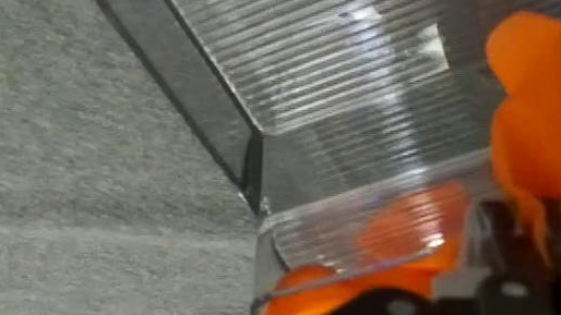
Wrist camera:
[request] From the camera, how far is the surface at x=241, y=20? Tell me briefly.
[reply] About 24.8 centimetres.
[request] Which is at less depth: the surface at x=64, y=140 or the surface at x=413, y=222? Tell me briefly.
[reply] Pretty sure it's the surface at x=413, y=222.
[request] How far away does the surface at x=395, y=15 sit from the point where this was shot? Tell me briefly.
[reply] About 23.7 centimetres.
[request] What distance is the surface at x=46, y=75 from the camera at? Tell me briefly.
[reply] It's about 28.3 centimetres away.
[request] The surface at x=248, y=286 closer than the surface at x=481, y=192? Reply YES or NO.
[reply] NO
[request] What's the distance between the surface at x=413, y=222 and the surface at x=248, y=286? Tell me briefly.
[reply] About 17.0 centimetres.
